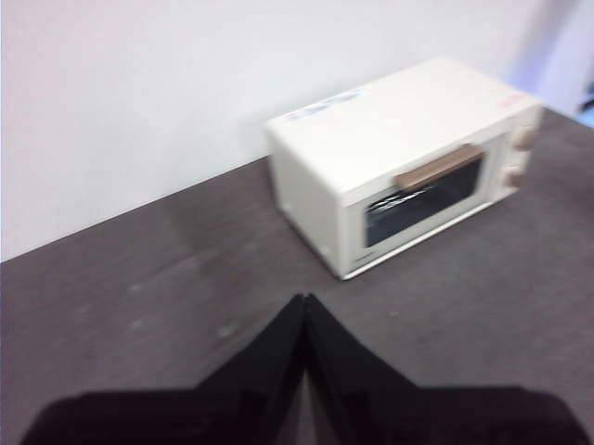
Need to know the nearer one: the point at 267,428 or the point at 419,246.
Pretty sure it's the point at 267,428.
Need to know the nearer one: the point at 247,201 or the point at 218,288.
Pretty sure it's the point at 218,288.
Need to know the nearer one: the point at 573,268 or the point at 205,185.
Pretty sure it's the point at 573,268.
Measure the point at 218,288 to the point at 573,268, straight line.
54.8 cm or so.
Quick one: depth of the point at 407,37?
I'd estimate 91.8 cm.
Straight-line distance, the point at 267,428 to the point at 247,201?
Best guess: 75.7 cm.
